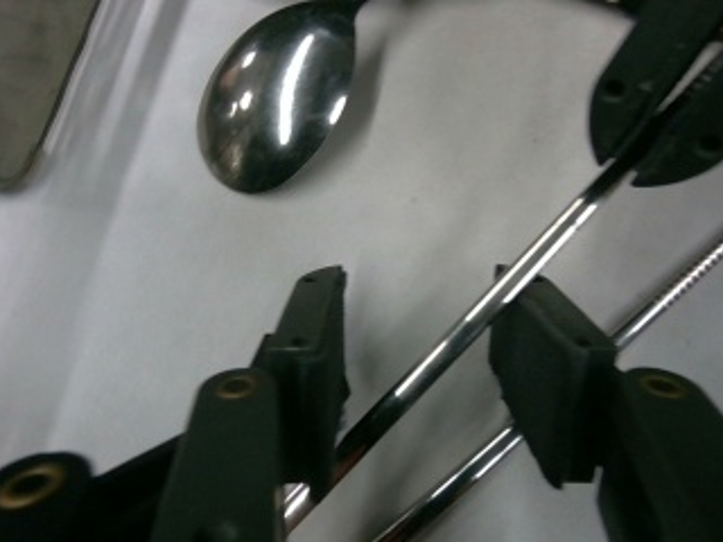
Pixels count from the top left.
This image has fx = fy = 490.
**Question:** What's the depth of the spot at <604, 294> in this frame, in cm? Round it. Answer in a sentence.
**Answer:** The spot at <604, 294> sits about 11 cm away.

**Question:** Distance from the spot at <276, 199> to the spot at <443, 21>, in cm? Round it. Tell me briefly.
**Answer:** Approximately 7 cm.

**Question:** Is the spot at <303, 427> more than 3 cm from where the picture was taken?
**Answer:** Yes

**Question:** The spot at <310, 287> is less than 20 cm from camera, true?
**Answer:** Yes

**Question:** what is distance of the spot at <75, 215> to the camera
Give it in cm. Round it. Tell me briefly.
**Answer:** Roughly 13 cm from the viewpoint.

